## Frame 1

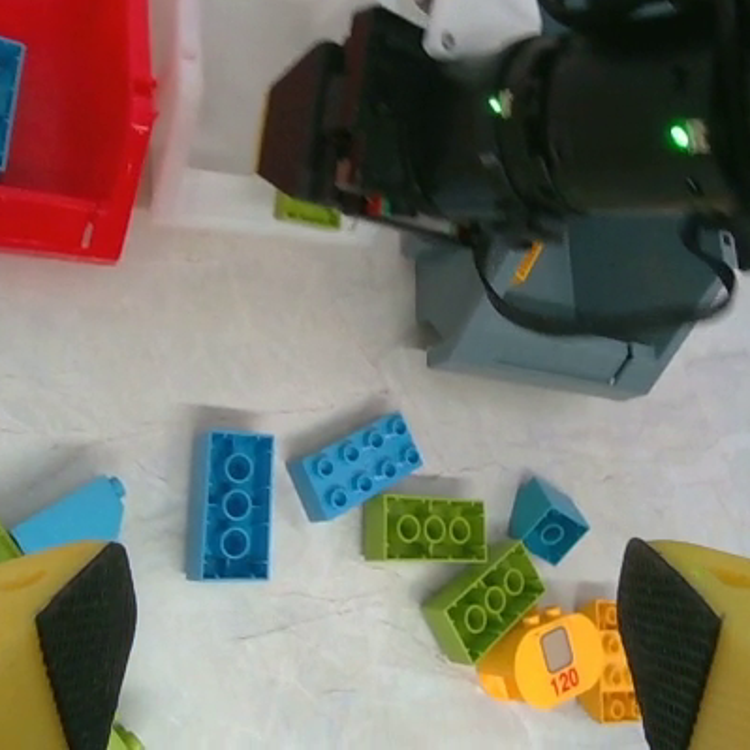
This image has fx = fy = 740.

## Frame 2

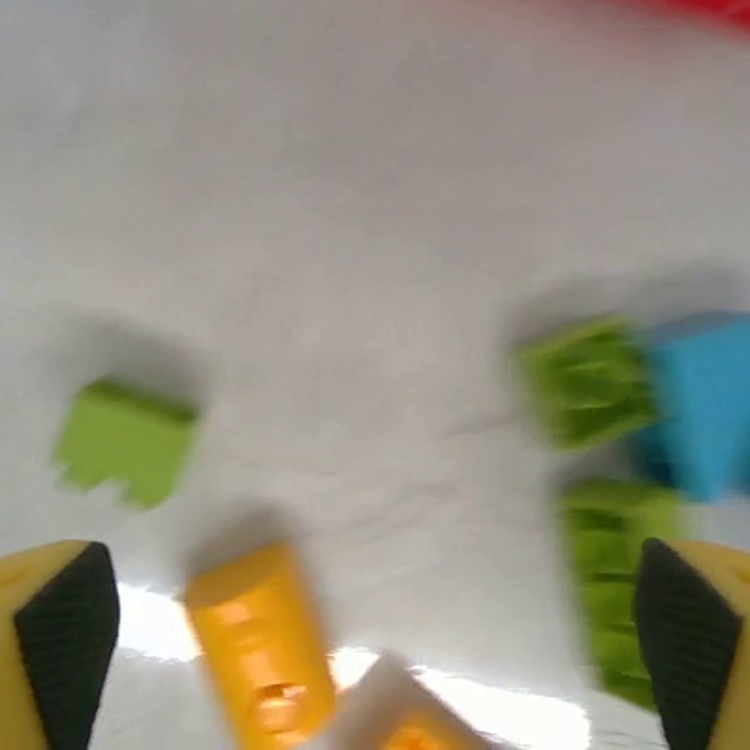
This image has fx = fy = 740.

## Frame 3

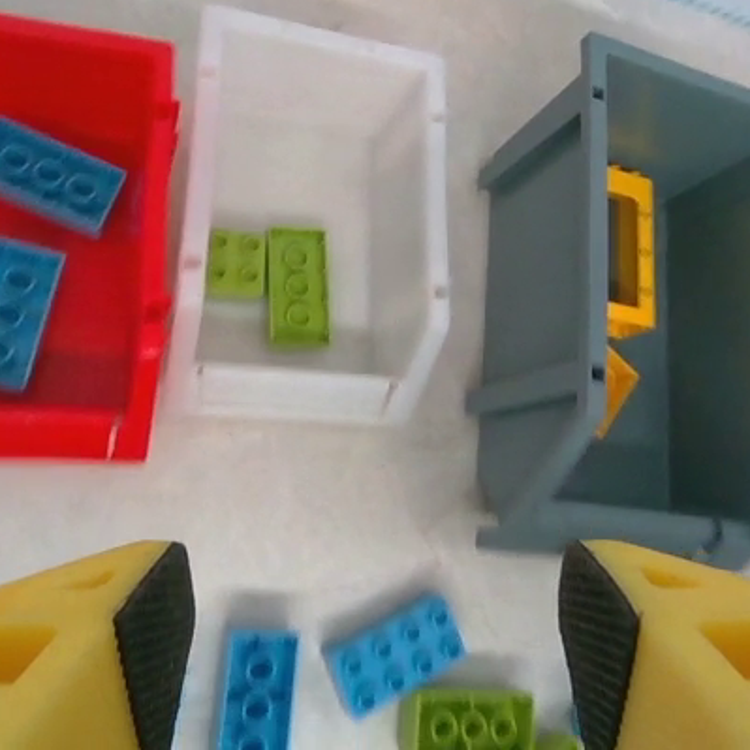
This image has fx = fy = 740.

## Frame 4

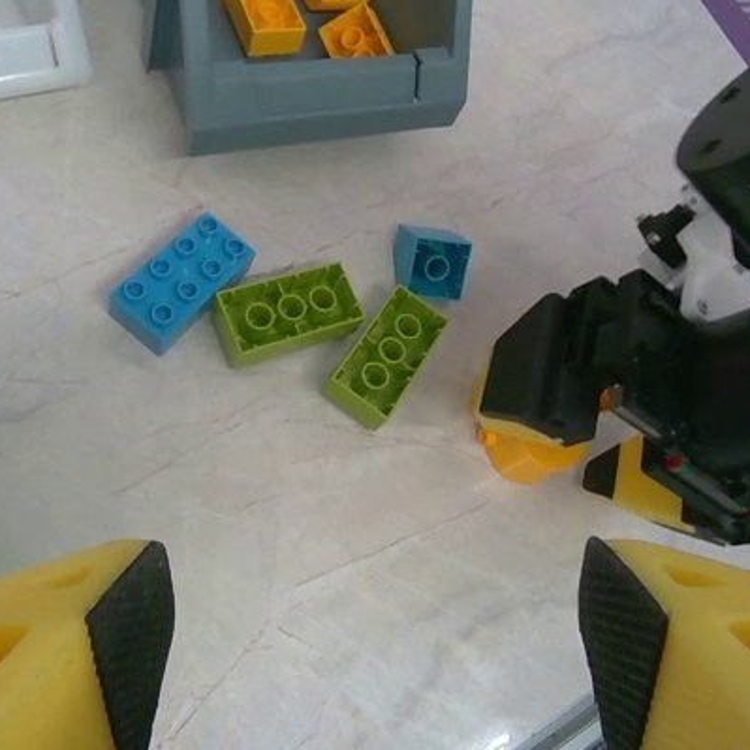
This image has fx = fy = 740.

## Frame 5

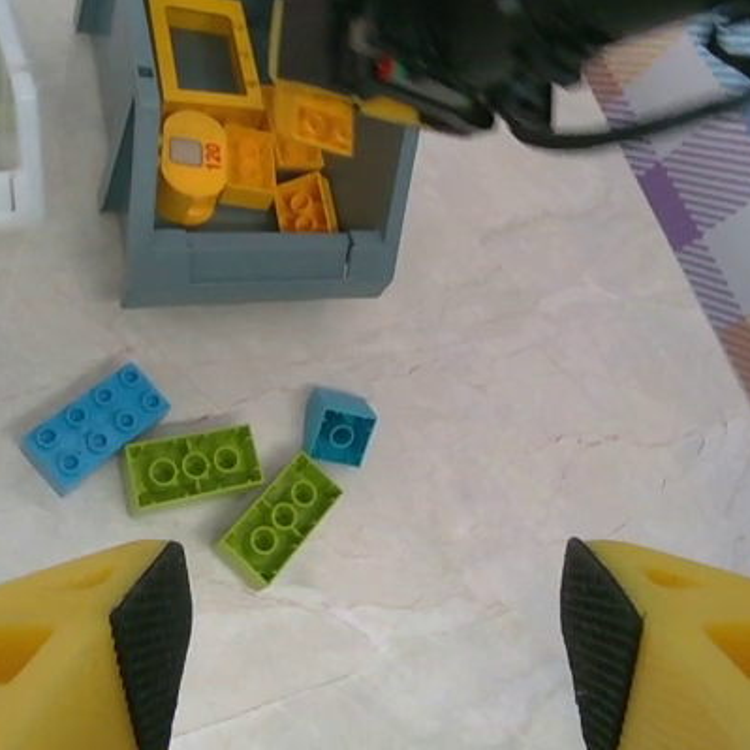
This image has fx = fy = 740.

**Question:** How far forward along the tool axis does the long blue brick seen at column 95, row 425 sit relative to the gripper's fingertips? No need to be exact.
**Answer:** 22 centimeters.

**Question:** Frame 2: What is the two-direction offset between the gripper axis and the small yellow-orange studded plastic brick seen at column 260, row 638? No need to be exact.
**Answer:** 3 centimeters left, 9 centimeters down.

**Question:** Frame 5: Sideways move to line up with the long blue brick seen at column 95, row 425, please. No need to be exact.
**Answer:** 13 centimeters left.

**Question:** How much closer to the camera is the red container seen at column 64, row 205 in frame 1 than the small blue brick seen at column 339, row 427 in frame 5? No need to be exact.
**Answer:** 11 centimeters.

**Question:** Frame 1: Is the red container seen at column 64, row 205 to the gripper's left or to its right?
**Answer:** Left.

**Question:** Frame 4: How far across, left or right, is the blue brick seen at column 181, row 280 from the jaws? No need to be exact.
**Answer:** 8 centimeters left.

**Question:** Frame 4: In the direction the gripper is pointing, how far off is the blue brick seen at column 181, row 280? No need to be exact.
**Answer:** 23 centimeters.

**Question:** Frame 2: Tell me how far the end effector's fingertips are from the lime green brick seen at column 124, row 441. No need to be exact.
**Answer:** 11 centimeters.

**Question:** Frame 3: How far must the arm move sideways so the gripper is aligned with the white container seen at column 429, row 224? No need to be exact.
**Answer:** 3 centimeters right.

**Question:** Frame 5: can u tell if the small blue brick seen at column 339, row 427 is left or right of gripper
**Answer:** Left.

